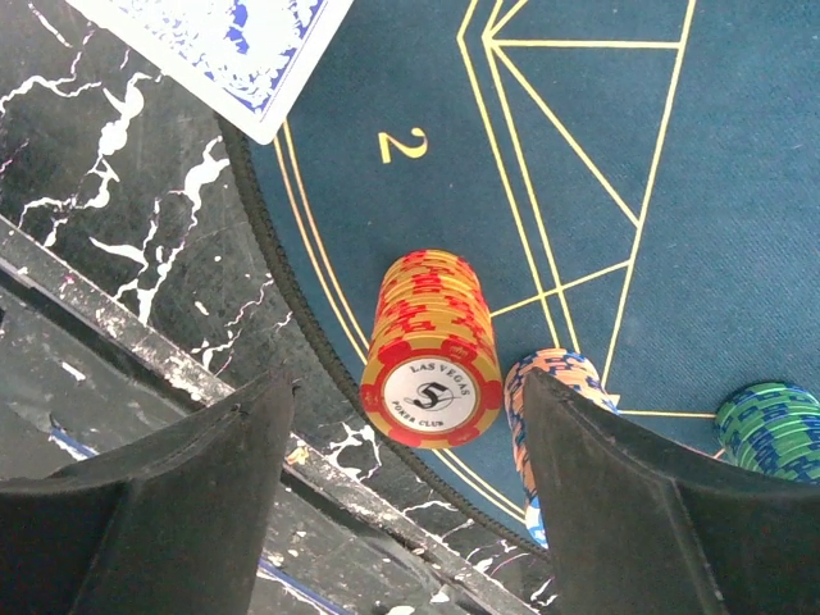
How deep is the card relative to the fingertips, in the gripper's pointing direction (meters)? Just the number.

0.070

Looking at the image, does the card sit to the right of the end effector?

no

